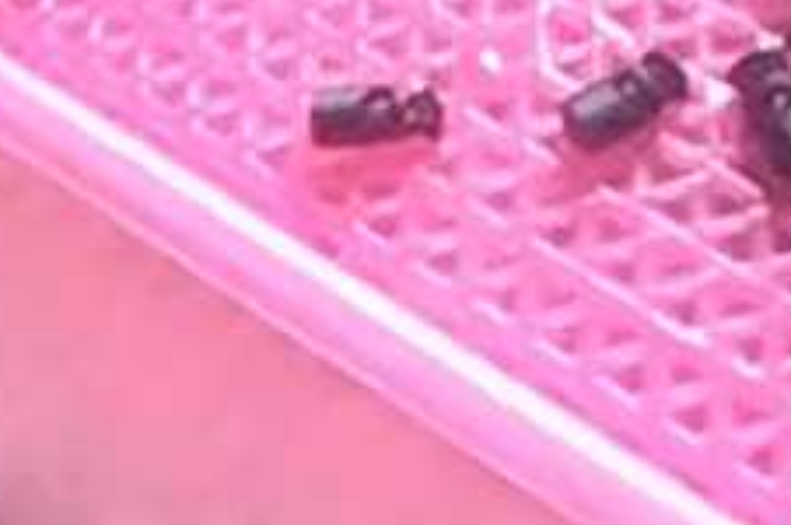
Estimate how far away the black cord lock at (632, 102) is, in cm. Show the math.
Edge pixels: (563, 135), (685, 69)
Real size ≈ 2.9 cm
Size in the image = √((685 - 563)² + (135 - 69)²) = 139 px
Focal length ≈ 2110 px
Depth = focal length × real size / size in the image = 2110 × 2.9 / 139 = 44.0 cm
